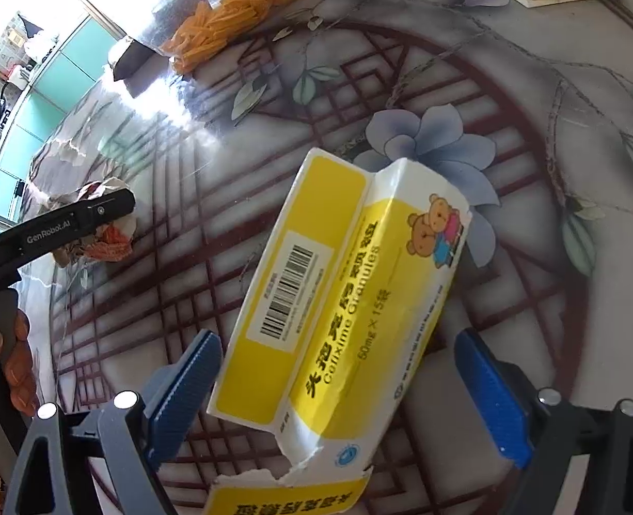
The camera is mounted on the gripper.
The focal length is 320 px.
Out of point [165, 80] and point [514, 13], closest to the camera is point [514, 13].
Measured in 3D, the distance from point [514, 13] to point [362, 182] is 19.9 cm.
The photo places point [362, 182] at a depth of 11.6 cm.
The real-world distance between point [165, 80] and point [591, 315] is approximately 38.7 cm.
